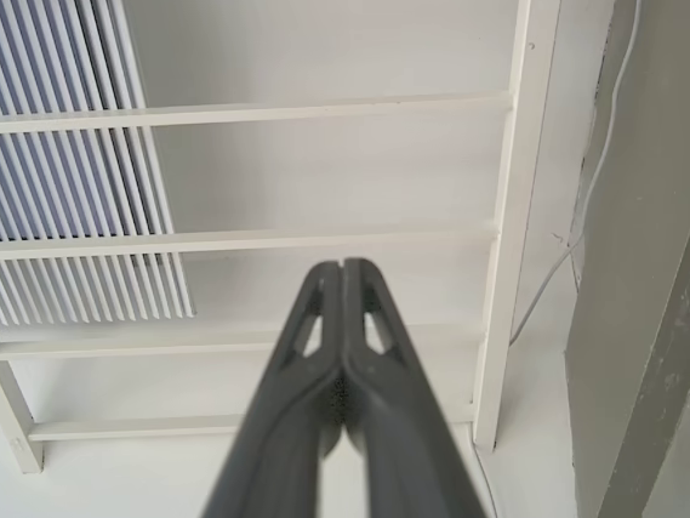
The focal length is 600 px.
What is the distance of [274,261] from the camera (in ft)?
3.913

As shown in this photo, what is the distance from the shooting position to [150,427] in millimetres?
1080

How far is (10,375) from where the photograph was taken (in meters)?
1.048

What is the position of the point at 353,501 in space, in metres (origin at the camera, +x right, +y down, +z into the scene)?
(0.015, 0.434, 1.084)

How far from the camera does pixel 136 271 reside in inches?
41.45

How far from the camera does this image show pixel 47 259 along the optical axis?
1.013m

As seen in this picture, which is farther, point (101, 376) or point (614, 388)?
point (101, 376)

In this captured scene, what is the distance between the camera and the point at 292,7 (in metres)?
0.931

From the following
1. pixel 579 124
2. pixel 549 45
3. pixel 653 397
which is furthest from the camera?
pixel 579 124

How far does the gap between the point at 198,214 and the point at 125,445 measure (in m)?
0.468

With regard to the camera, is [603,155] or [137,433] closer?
[603,155]

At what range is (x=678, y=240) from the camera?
739 mm

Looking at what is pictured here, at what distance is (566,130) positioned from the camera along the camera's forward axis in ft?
3.373

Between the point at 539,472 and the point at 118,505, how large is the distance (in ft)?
2.574

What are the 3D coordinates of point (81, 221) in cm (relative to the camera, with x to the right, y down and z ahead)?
(-44.2, -6.3, 97.9)

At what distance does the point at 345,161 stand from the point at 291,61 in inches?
8.05

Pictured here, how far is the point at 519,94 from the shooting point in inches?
29.32

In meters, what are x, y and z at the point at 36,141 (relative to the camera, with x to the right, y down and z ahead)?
(-0.475, -0.181, 0.888)

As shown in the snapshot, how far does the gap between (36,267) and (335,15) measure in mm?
677

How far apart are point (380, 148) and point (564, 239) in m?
0.394

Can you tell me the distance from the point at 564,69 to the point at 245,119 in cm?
54.5

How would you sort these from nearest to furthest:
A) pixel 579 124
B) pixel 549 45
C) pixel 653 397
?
pixel 549 45
pixel 653 397
pixel 579 124

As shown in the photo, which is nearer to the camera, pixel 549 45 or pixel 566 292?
pixel 549 45
